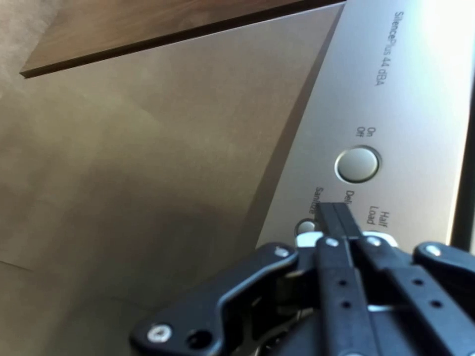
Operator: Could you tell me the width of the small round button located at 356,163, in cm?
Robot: 2.3
